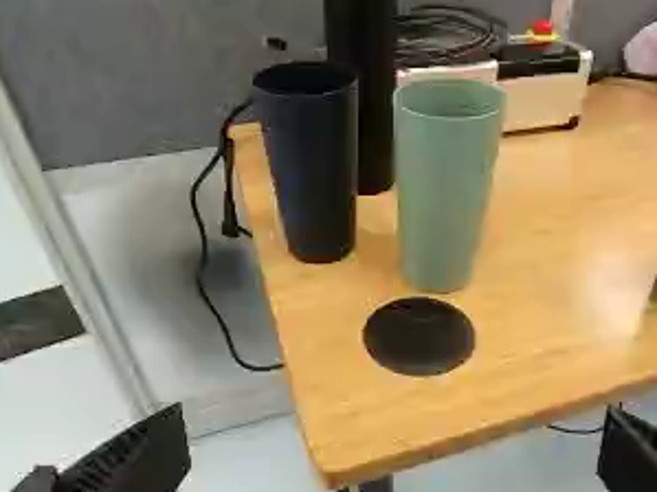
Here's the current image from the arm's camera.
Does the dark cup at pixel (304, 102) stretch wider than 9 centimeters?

nope

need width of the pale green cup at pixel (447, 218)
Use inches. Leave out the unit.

3.0

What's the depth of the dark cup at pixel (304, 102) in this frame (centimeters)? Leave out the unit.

40.2

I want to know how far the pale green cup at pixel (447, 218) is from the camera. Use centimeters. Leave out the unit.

42.5

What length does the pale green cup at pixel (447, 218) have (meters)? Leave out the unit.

0.181

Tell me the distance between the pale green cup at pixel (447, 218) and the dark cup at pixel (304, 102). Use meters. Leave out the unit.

0.143

